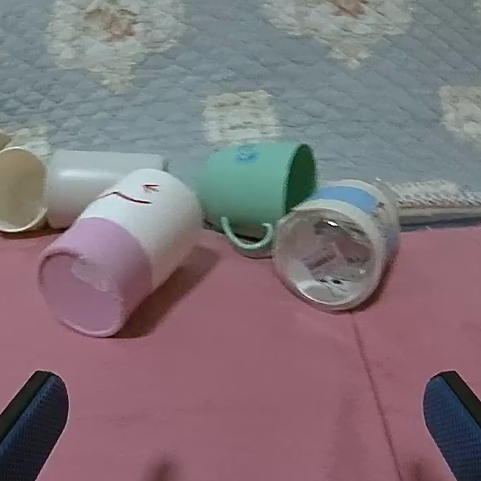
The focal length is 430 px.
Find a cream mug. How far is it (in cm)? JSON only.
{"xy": [14, 189], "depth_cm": 37.6}
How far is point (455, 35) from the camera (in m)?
0.463
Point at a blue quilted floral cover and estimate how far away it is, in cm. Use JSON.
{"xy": [318, 39], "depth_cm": 47.5}
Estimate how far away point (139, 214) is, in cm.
25.8
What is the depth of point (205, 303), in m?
0.294
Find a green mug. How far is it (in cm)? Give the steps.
Pixel: (255, 184)
Opposite edges: (250, 143), (263, 236)
Size in pixels = √((263 − 250)² + (236 − 143)²) = 94 px
True size ≈ 8.5 cm
Distance from the camera = focal length × true size / size in pixels = 430 × 8.5 / 94 = 38.9 cm
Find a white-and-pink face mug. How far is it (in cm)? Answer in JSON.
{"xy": [119, 249], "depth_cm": 23.5}
